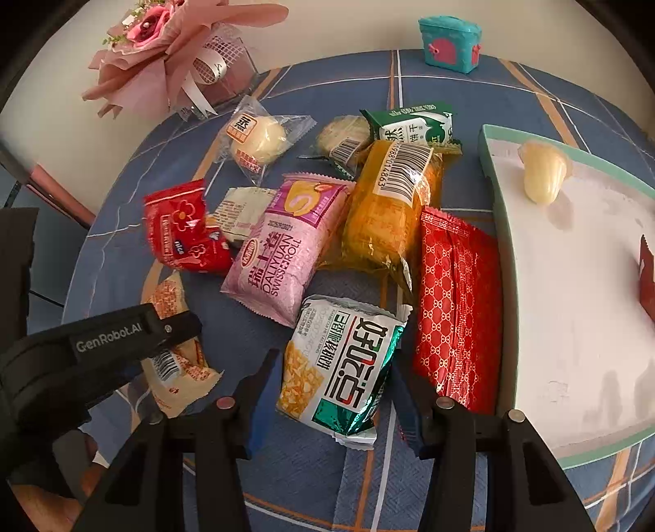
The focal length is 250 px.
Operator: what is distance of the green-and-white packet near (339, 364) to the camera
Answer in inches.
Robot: 4.3 in, roughly.
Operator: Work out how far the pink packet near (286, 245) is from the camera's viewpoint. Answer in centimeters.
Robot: It's 14.0 cm away.
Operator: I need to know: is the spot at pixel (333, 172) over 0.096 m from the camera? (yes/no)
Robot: yes
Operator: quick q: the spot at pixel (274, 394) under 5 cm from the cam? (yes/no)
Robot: no
